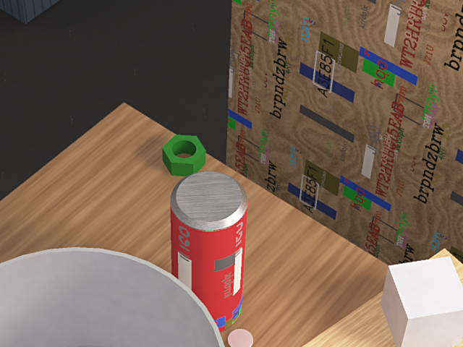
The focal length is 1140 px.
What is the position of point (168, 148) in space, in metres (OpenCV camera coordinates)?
(-0.054, -0.021, 0.962)

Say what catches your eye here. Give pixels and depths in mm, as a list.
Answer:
- nut (182, 147): 976 mm
- block (424, 303): 824 mm

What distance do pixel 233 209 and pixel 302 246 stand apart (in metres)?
0.164

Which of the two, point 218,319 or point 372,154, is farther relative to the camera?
point 372,154

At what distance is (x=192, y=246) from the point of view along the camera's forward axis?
30.60 inches

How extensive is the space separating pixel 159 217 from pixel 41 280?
0.174 metres

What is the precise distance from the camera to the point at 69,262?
0.772m

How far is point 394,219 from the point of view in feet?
3.779

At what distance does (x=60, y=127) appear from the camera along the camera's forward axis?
5.980ft

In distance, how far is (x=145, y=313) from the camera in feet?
2.620

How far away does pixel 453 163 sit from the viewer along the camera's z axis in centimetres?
104.5

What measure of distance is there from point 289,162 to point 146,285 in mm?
461

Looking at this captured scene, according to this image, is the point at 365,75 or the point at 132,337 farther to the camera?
the point at 365,75

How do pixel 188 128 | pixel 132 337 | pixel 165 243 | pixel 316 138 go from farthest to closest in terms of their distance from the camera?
pixel 188 128 → pixel 316 138 → pixel 165 243 → pixel 132 337

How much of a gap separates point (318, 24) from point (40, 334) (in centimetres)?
40.6

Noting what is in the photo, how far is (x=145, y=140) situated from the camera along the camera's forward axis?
0.991 m

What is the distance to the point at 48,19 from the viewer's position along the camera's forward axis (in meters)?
1.994

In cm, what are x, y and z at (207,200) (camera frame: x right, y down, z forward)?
(-1.6, 1.8, 77.2)
